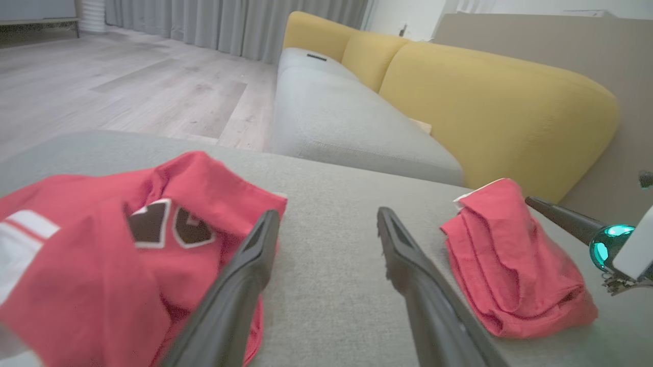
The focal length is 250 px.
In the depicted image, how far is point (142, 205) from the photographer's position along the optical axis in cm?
14.3

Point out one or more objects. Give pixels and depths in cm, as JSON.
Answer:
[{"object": "folded red garment", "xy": [509, 265], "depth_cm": 23.9}]

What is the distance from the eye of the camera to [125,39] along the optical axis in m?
2.364

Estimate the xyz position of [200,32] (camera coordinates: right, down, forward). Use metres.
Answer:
(-1.559, -2.021, 3.011)

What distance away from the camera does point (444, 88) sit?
1.002m

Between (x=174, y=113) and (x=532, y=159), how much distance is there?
5.018ft

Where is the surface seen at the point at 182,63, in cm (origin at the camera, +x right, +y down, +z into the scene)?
(-127.0, -116.1, 215.6)

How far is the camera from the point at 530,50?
992 millimetres

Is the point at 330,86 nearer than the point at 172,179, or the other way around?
the point at 172,179

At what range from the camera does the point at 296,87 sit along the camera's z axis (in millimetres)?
998

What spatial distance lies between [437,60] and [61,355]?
4.395ft

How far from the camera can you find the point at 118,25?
2.832 metres

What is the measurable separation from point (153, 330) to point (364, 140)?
0.627m

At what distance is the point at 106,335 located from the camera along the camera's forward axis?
97 millimetres

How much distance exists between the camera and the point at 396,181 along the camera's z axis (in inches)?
17.40

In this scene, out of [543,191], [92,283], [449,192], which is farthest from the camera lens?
[543,191]

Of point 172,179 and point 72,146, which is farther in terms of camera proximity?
point 72,146

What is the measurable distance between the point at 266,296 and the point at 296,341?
0.041 metres
